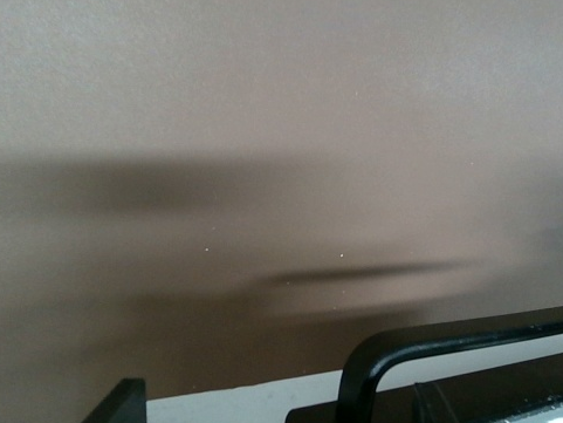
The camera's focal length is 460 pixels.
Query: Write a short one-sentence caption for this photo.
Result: A plain brownish surface with soft dark shadows or reflections, with black parts and a pale strip along the bottom edge.
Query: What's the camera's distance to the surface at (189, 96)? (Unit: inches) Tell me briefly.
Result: The camera is 10.2 in from the surface at (189, 96).
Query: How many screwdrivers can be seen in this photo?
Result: None at all.
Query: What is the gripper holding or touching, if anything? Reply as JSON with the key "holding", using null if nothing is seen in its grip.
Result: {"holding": null}
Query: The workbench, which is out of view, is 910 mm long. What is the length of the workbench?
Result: The workbench is 910 mm long.
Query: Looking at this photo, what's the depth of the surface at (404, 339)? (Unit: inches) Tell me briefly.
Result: Depth: 6.3 in.
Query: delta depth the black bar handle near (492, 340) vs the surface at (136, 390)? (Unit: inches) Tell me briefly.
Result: The gap is 0.9 in.
